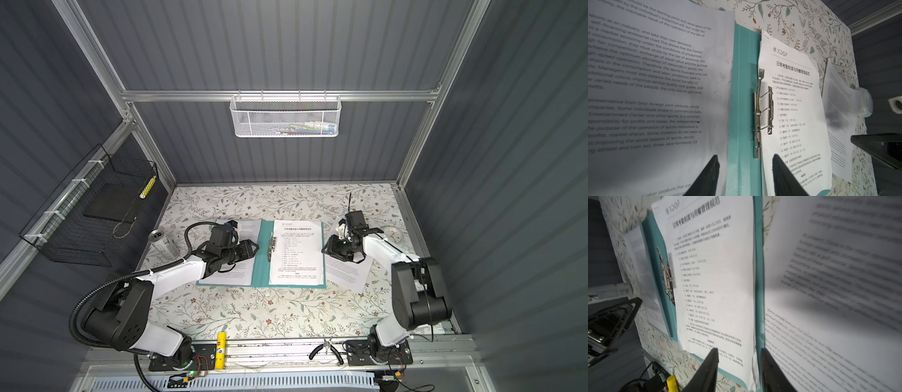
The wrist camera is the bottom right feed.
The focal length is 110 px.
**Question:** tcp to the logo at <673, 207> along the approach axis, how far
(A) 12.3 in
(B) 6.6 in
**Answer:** B

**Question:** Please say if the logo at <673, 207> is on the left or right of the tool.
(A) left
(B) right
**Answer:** A

